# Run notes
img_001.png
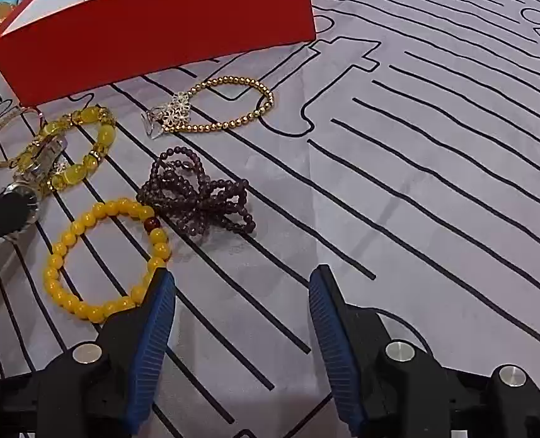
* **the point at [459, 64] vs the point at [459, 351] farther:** the point at [459, 64]
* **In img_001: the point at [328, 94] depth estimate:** 20.2cm
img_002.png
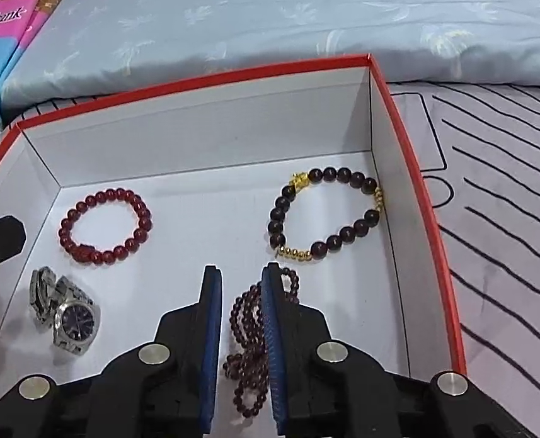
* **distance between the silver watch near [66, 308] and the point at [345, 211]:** 15.7cm
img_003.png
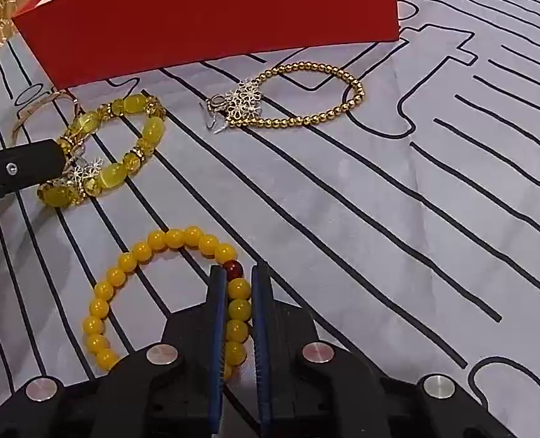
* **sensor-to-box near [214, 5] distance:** 17.8cm
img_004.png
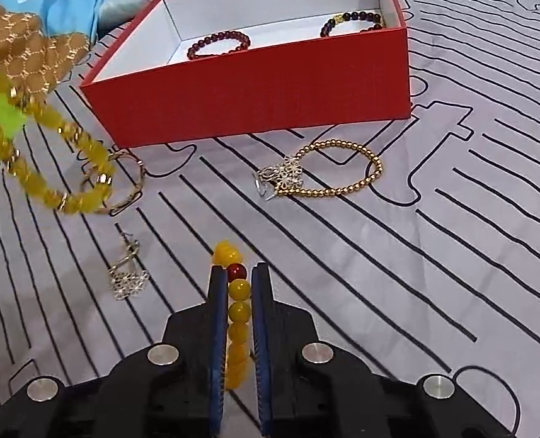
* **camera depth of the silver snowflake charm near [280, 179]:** 23.6cm
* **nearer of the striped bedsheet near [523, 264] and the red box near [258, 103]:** the striped bedsheet
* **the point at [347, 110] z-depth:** 24.2cm
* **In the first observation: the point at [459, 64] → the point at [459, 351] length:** 16.3cm
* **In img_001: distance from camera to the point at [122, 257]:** 17.0cm
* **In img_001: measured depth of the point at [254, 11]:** 21.1cm
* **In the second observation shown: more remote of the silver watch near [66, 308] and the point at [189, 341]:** the silver watch near [66, 308]
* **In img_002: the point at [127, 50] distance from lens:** 31.6cm
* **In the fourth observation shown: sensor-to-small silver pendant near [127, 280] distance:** 21.9cm
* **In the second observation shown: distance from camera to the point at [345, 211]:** 20.2cm
